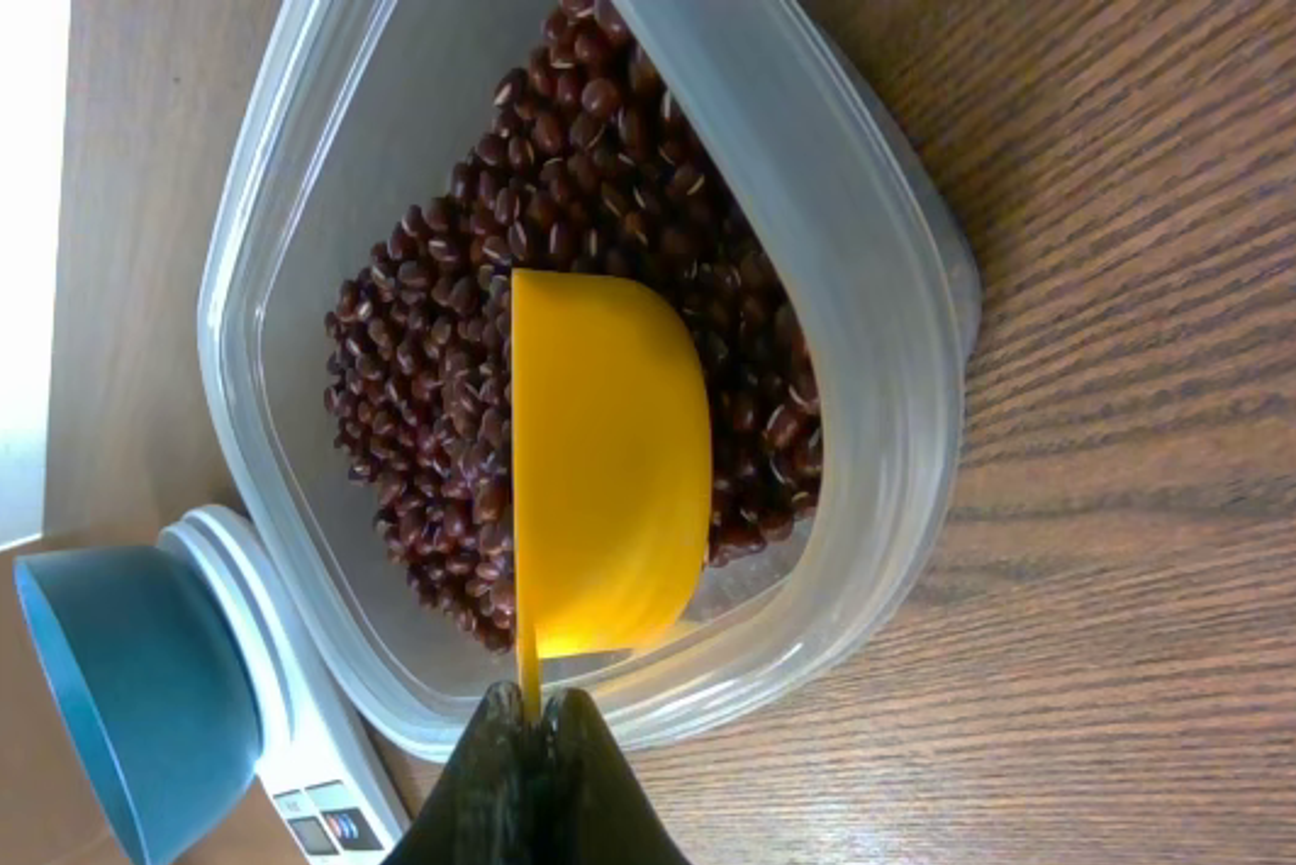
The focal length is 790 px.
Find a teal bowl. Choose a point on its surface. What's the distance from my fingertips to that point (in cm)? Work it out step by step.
Where the fingertips would meet: pixel (549, 727), depth ≈ 9.5 cm
Teal bowl: pixel (127, 624), depth ≈ 34.5 cm
Ahead = object depth - fingertip depth = 34.5 - 9.5 = 25.0 cm
Right of the fingertips ≈ -18.5 cm
Down from the fingertips ≈ 4.8 cm
Distance = sqrt(ahead^2 + right^2 + down^2) = sqrt(25.0^2 + (-18.5)^2 + 4.8^2) = 31.5 cm
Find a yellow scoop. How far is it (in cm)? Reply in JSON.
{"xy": [610, 403], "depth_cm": 10.7}
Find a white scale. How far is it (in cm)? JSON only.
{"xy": [322, 771], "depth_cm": 38.7}
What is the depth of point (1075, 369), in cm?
12.2
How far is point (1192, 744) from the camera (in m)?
0.12
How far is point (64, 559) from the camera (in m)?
0.37
